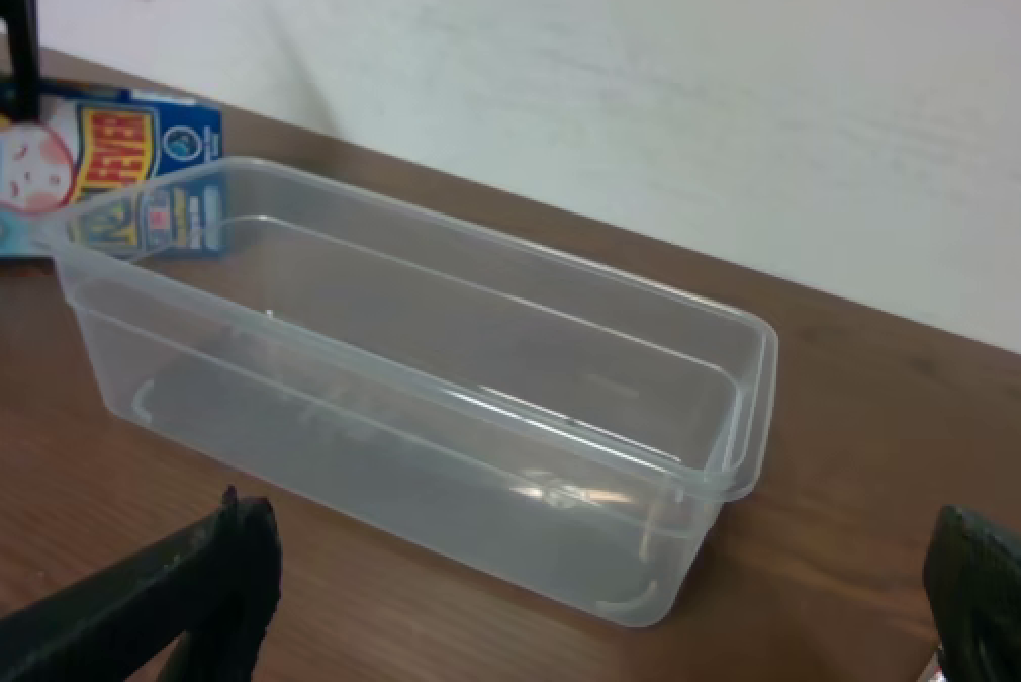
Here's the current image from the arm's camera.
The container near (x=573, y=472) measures 15.4 cm across.
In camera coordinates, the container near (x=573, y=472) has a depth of 23.7 cm.
